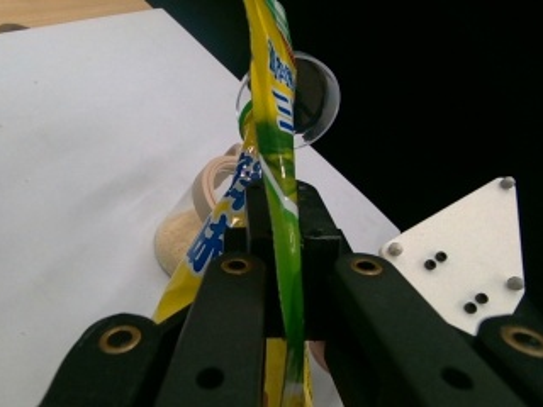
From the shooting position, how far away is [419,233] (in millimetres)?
165

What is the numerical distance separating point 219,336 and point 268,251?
0.103ft

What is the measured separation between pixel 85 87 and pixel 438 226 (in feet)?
1.169

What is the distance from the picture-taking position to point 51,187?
0.285m

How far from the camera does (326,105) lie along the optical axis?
29.4 centimetres

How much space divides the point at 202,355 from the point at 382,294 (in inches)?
1.33

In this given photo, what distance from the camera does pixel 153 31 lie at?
1.614ft

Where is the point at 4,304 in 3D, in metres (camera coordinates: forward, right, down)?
(0.222, -0.172, 0.065)

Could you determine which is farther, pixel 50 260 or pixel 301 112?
pixel 301 112

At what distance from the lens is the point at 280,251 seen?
0.251ft

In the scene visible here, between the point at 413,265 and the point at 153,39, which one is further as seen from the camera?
the point at 153,39

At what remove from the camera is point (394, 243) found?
0.162 m

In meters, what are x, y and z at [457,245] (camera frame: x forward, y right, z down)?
(0.164, 0.079, 0.018)

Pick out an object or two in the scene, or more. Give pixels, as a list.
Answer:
- pouch (272, 109)

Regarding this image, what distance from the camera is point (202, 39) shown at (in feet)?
2.001

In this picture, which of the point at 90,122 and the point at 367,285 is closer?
the point at 367,285

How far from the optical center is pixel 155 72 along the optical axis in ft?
1.470

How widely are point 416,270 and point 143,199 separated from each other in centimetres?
25.4
